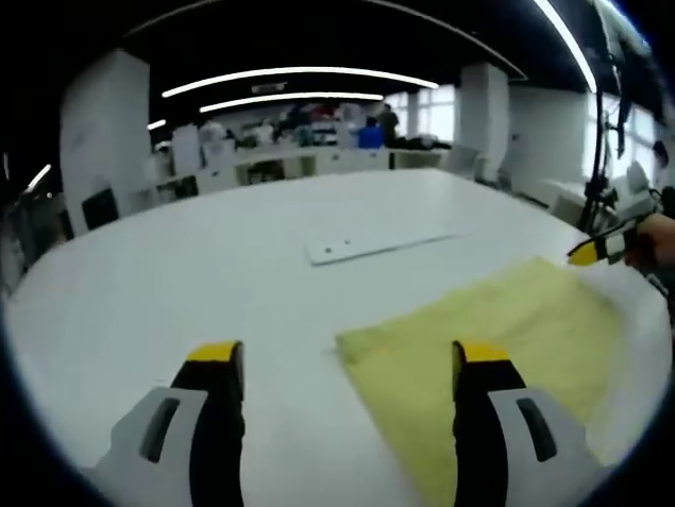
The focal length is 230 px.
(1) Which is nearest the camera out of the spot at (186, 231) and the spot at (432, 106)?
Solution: That would be the spot at (186, 231).
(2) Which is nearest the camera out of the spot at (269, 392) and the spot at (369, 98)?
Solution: That would be the spot at (269, 392).
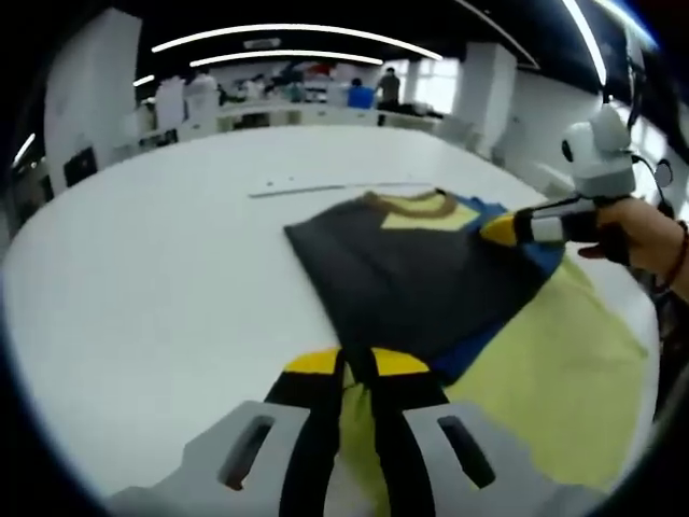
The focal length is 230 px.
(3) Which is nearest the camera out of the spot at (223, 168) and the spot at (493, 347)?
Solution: That would be the spot at (493, 347).
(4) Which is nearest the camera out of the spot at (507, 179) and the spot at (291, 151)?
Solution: That would be the spot at (291, 151).
